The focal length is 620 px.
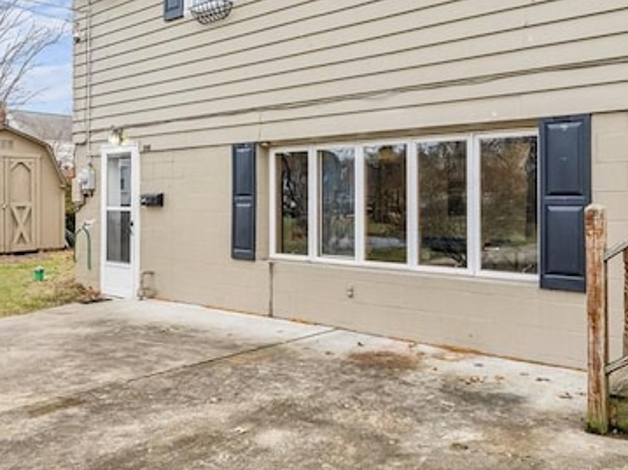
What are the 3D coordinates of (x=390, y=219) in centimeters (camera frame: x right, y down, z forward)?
(69, -14, 549)

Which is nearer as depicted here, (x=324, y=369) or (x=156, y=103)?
(x=324, y=369)

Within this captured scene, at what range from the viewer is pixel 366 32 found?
5.41m

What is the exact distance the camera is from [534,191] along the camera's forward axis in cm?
461

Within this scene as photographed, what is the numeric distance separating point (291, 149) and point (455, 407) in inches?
136

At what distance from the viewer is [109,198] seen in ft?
26.8

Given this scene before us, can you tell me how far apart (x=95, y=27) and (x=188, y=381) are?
5932 millimetres

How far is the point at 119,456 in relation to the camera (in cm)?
298

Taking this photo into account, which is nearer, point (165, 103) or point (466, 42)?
point (466, 42)

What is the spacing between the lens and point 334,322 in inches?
230

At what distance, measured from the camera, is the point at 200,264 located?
708cm

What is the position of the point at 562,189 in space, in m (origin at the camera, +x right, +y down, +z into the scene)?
(1.75, -0.32, 4.31)

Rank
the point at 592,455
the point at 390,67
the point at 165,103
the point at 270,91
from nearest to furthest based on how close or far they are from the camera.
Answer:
the point at 592,455
the point at 390,67
the point at 270,91
the point at 165,103

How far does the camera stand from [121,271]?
7.99 meters

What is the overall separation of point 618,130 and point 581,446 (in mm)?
2185

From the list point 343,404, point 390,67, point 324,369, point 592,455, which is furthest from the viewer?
point 390,67

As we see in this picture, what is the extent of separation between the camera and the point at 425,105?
16.6ft

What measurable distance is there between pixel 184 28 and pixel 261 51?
4.35ft

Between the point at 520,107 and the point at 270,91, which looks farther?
the point at 270,91

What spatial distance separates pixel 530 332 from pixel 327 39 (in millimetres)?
3154

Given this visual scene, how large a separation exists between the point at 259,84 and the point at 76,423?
3.93 m

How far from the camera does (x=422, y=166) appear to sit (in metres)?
5.26

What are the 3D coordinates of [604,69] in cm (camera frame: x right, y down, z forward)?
(196, -112, 412)
